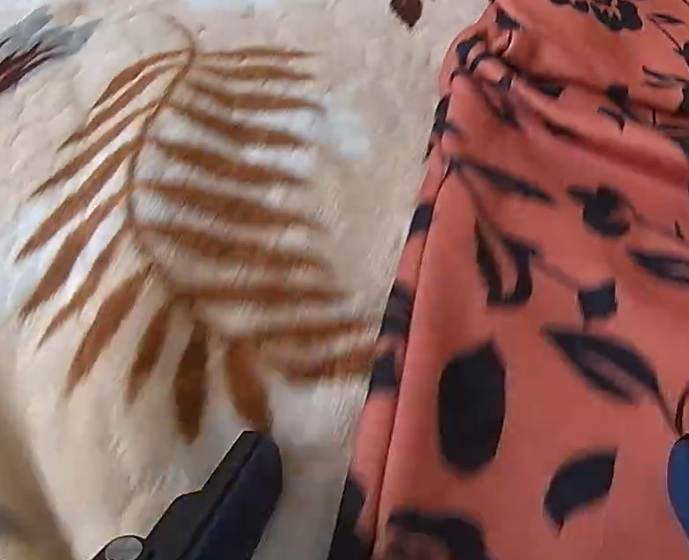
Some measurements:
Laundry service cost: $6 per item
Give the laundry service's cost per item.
$6
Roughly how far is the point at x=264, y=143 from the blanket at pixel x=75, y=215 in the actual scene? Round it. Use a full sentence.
The actual distance between the point at x=264, y=143 and the blanket at pixel x=75, y=215 is close to 0.07 m.
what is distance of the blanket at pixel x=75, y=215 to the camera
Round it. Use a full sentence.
The camera is separated from the blanket at pixel x=75, y=215 by 0.15 m.
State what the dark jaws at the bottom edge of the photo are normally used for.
Gripping and picking up objects
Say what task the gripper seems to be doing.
Handling or folding fabric
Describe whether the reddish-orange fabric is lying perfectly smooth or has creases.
It has creases, with bunched folds near the top.
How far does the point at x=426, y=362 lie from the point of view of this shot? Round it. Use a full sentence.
The camera is separated from the point at x=426, y=362 by 0.12 m.
